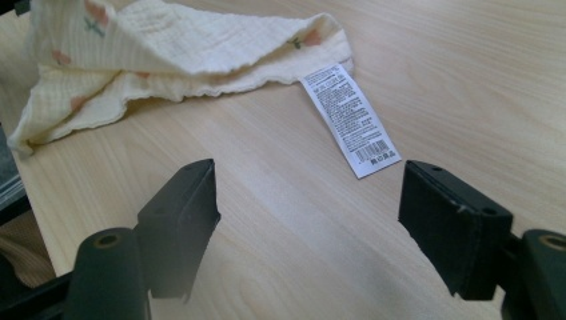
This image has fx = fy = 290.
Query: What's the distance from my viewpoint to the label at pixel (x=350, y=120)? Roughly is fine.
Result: 0.18 meters.
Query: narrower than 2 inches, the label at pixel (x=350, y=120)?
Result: Yes.
